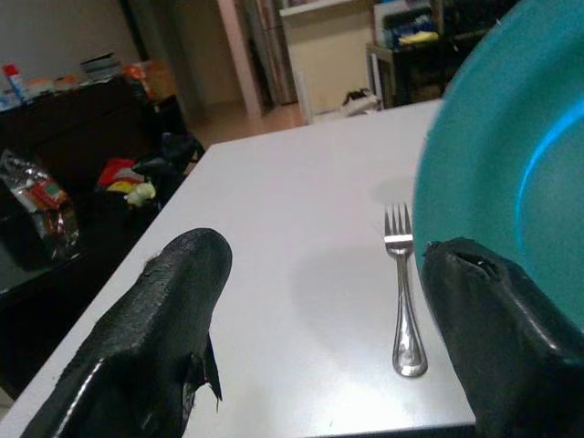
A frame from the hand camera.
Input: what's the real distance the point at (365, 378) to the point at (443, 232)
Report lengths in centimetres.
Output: roughly 11.4 centimetres
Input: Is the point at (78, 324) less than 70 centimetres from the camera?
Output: yes
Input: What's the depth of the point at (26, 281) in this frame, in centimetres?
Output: 89.8 centimetres, roughly.
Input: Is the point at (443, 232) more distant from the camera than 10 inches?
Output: no
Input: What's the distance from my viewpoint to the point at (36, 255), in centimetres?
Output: Somewhere near 100.6 centimetres.
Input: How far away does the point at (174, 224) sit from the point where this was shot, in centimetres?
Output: Depth: 49.5 centimetres.
